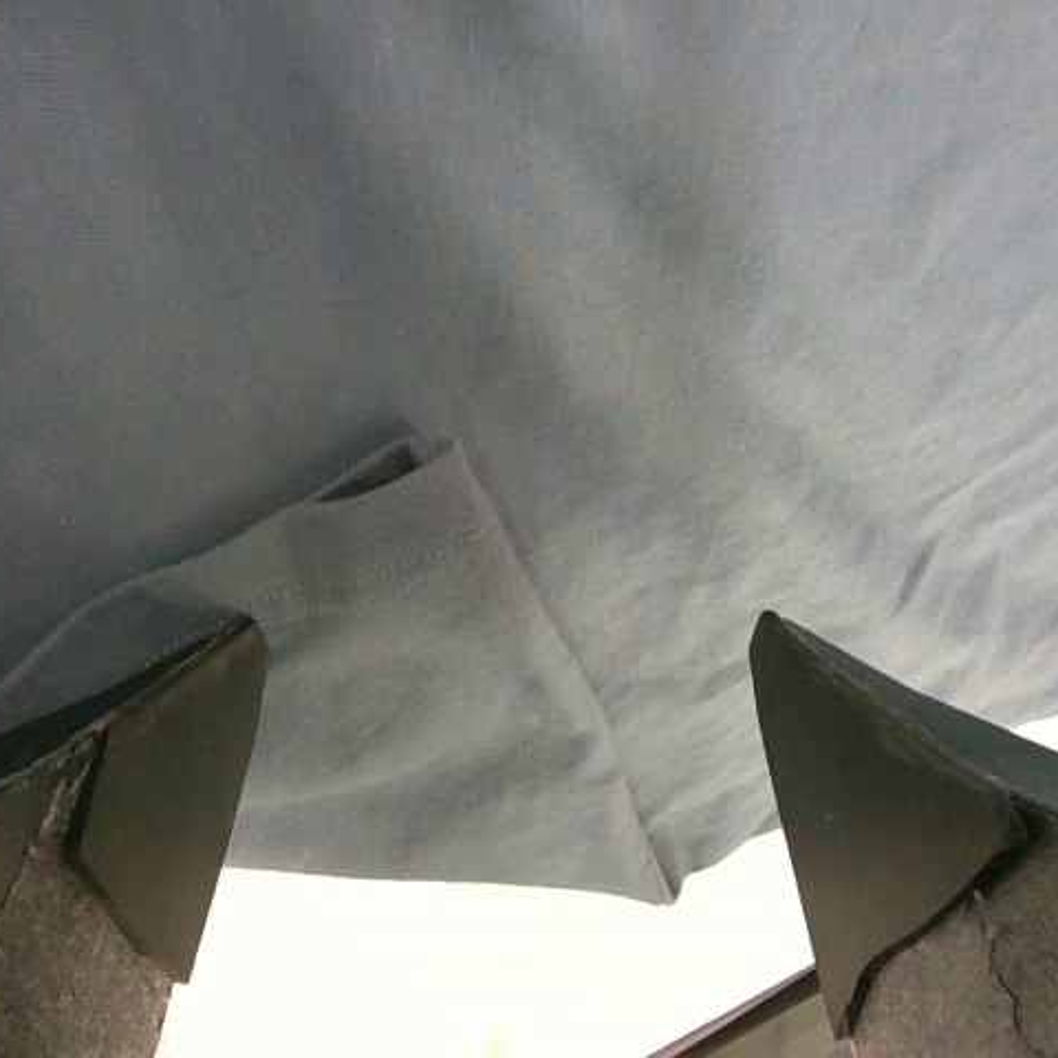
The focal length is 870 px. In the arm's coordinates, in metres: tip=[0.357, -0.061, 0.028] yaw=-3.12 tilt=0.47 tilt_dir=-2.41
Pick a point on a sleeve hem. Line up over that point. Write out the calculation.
Sleeve hem: pixel (389, 560)
Spot straight below the gripper: (469, 585)
Gap right in the image ≈ -0.015 m
Gap up in the image ≈ 0.010 m
Image right, in the arm's axes = (cos(yaw), sin(yaw)) = (cos(-3.12), sin(-3.12)) = (-1.000, -0.022)
Image up, in the arm's axes = (-sin(yaw), cos(yaw)) = (0.022, -1.000)
Move = gap right * image right + gap up * image up = -0.015 * (-1.000, -0.022) + 0.010 * (0.022, -1.000) = (0.015, -0.010) m
New position = tip + move = (0.357, -0.061) + (0.015, -0.010) = (0.372, -0.071) m
Length of the move = sqrt(0.015^2 + (-0.010)^2) = 0.018 m
Lined up before moving (within 0.02 m)? 0.018 < 0.02, so yes
